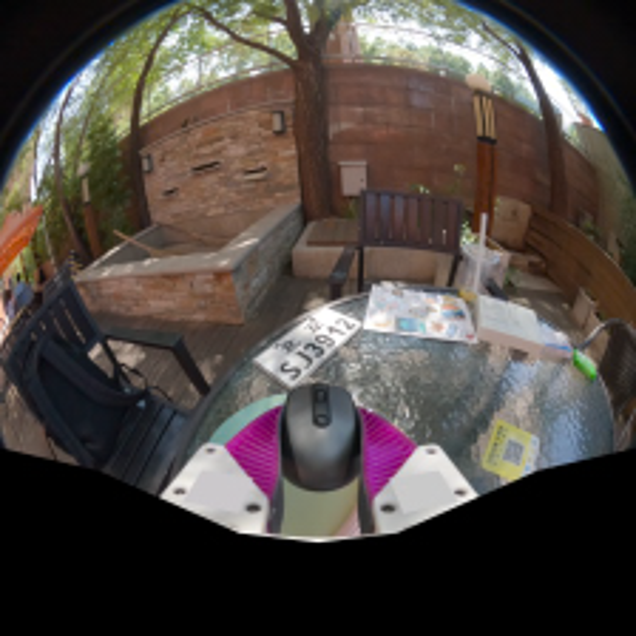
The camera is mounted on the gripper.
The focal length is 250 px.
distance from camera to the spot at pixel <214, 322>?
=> Roughly 1.73 m.
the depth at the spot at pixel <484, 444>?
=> Roughly 0.22 m.
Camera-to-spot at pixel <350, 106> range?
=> Roughly 2.22 m.
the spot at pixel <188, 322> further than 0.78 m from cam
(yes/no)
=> Yes.
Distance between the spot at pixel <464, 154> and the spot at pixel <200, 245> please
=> Roughly 3.90 m.
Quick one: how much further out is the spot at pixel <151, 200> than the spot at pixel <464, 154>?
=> Roughly 0.74 m.
